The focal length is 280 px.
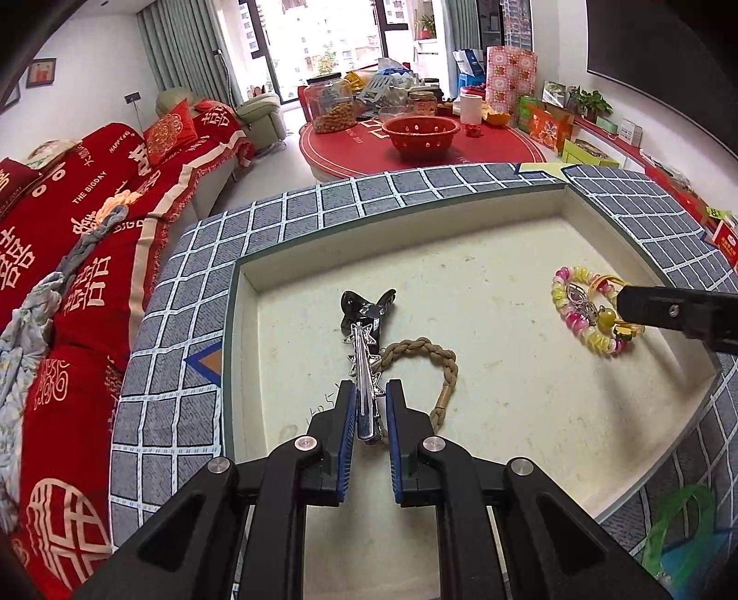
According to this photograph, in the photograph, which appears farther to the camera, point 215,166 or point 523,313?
point 215,166

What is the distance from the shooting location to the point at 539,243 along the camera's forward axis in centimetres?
19.6

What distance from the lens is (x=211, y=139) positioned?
49.59 inches

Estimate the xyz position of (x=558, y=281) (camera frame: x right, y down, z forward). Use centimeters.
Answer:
(12.5, -2.3, 16.1)

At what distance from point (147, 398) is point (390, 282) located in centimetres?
20.6

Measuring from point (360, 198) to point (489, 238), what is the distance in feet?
0.453

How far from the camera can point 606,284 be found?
0.154 metres

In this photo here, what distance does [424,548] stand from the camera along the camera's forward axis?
0.095m

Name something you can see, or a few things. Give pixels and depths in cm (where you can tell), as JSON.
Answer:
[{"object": "round red table", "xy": [350, 152], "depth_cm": 65.2}, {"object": "red-covered sofa", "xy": [69, 230]}, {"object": "silver star hair clip", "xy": [364, 369], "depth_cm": 13.5}, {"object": "braided tan bracelet", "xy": [438, 364]}, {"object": "cream tray", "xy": [485, 258], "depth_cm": 19.1}]

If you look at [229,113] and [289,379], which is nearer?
[289,379]

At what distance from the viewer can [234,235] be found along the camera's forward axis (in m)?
0.270

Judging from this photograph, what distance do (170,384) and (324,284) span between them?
14.0 centimetres

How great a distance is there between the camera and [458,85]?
86.48 inches

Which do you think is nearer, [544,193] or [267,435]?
[267,435]

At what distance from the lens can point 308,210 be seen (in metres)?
0.275

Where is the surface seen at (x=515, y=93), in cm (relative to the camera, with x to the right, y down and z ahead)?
(115.9, -179.9, 156.0)

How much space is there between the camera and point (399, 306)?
176 mm

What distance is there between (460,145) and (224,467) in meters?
0.772
